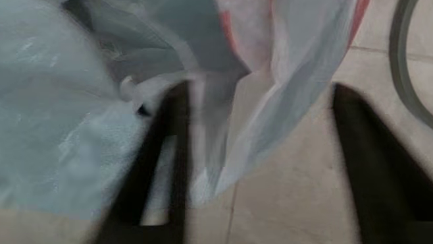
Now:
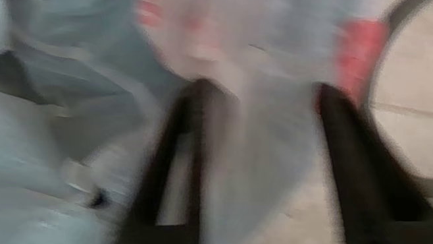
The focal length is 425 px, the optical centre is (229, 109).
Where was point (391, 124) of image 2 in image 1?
[428, 75]
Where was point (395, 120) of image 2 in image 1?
[431, 71]
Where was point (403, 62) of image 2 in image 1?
out of view
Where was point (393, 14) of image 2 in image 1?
out of view
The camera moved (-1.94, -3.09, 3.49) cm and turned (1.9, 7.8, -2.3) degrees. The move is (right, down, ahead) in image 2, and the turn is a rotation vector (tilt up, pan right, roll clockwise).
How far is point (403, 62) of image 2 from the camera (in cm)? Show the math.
Same point in image 1: out of view, so can't triangulate
Depth by eye ≈ 43.4 cm
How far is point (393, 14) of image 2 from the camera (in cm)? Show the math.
Same point in image 1: out of view, so can't triangulate
Depth by eye ≈ 41.1 cm
